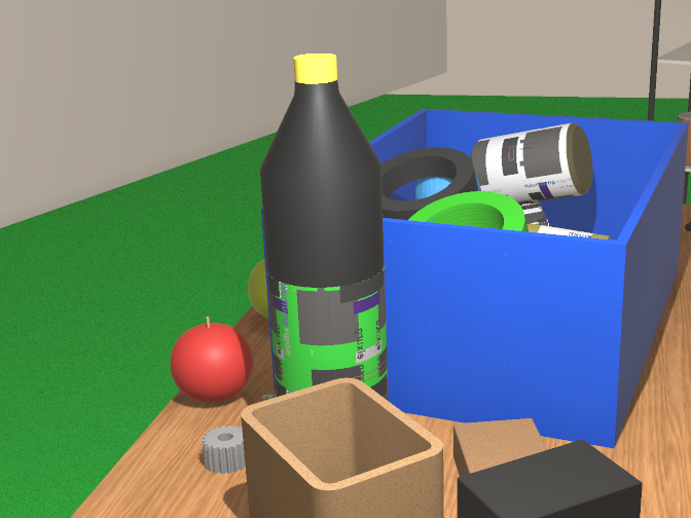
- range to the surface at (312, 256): 28.5 inches
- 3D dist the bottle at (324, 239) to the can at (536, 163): 14.9 inches
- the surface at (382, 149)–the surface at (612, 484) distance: 22.0 inches
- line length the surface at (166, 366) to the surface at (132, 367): 3.3 inches
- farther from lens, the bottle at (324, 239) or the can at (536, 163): The can
